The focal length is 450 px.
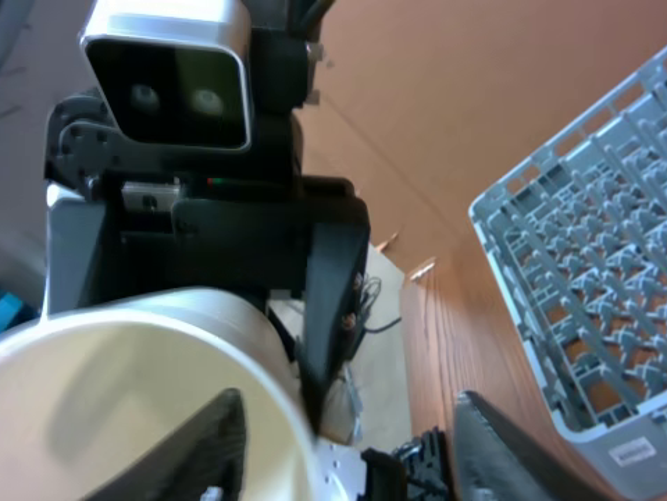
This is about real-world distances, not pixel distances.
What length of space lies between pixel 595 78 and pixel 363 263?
0.799 metres

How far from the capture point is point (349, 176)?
34.03 inches

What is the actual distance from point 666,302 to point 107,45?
0.596 meters

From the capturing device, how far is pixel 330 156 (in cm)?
84.6

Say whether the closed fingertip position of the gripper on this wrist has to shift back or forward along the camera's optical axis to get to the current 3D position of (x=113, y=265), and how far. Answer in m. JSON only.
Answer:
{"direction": "forward", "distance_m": 0.063}

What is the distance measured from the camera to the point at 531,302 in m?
0.643

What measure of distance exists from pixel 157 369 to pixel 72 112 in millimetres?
103

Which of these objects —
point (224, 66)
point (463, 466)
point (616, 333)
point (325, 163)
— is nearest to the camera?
point (463, 466)

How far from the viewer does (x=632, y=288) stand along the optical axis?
0.529 m

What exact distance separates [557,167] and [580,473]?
0.483 m

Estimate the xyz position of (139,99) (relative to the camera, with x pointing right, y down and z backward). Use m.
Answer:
(-0.058, -0.046, -0.137)

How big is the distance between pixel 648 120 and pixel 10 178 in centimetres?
458.9

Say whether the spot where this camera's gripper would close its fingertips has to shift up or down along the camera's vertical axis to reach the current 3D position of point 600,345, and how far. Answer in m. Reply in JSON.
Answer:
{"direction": "down", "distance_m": 0.077}

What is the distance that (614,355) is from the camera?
0.506 meters

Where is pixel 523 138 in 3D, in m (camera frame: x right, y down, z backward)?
(0.348, -0.205, -0.812)

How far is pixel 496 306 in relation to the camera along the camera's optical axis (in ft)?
2.386

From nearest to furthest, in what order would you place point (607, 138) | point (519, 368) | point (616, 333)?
point (616, 333) < point (519, 368) < point (607, 138)

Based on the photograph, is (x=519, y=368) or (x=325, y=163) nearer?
(x=519, y=368)

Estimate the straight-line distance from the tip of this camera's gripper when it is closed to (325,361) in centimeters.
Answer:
4.2

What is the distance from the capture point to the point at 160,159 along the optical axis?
0.160 metres

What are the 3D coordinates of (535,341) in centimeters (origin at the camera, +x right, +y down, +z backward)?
(23.7, 10.6, -51.9)

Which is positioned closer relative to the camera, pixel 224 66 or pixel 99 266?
pixel 224 66

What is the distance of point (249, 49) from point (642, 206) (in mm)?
658

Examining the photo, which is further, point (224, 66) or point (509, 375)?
point (509, 375)

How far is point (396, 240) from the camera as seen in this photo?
0.929 m

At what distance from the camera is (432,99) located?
0.787m

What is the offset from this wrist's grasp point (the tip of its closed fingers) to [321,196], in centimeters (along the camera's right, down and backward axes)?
(-0.7, -5.5, -7.7)
